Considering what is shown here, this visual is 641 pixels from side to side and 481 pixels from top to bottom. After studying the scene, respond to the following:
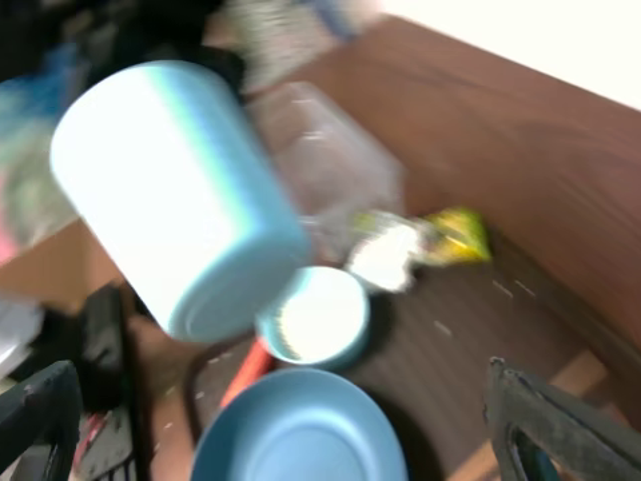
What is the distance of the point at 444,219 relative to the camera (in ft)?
1.751

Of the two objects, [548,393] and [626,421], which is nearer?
[548,393]

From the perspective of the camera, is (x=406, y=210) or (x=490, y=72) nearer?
(x=406, y=210)

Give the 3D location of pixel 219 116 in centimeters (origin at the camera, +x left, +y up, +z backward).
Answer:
(3.6, 4.4, -15.1)

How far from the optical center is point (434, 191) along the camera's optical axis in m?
0.596

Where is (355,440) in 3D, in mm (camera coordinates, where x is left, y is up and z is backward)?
(-33, -188, -411)

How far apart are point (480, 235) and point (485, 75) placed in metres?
0.347

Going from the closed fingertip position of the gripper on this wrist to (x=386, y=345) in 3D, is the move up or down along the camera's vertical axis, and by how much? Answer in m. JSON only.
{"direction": "down", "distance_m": 0.078}

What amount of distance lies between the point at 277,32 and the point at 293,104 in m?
0.282

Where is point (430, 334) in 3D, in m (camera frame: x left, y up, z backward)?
(-0.114, -0.099, -0.465)

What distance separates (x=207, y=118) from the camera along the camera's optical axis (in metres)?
0.148

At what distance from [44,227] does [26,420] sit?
109.1cm

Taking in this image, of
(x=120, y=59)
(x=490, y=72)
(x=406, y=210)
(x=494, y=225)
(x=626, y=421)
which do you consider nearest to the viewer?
(x=120, y=59)

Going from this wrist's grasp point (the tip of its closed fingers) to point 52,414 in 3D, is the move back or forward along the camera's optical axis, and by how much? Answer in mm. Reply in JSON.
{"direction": "back", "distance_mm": 20}

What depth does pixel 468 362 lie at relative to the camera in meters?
0.435

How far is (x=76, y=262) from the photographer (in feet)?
2.596

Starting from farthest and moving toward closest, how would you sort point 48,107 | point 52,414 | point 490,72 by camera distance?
point 48,107 → point 490,72 → point 52,414

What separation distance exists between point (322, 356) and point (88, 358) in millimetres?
318

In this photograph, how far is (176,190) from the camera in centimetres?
13.2

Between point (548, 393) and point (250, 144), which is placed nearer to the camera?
point (548, 393)

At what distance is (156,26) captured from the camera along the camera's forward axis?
20.5 cm

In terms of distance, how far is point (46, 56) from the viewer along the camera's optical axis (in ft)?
0.767

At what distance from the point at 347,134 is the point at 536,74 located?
314mm

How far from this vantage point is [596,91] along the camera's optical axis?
0.611m

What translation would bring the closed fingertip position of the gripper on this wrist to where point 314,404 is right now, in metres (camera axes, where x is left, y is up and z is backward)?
(-0.001, -0.130, -0.342)

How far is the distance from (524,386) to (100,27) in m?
0.209

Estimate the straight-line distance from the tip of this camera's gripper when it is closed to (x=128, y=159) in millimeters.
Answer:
90
